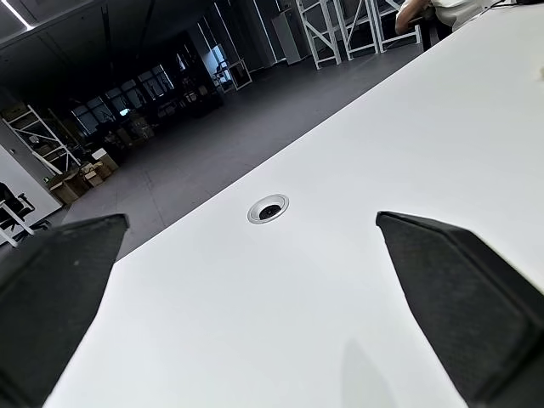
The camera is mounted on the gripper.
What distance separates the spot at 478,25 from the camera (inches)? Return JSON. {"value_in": 24.2}
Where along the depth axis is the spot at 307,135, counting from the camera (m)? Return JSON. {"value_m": 0.540}
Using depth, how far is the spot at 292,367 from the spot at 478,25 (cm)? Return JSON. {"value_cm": 86.8}
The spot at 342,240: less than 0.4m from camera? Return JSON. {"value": true}
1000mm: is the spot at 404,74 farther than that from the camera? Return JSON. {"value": false}
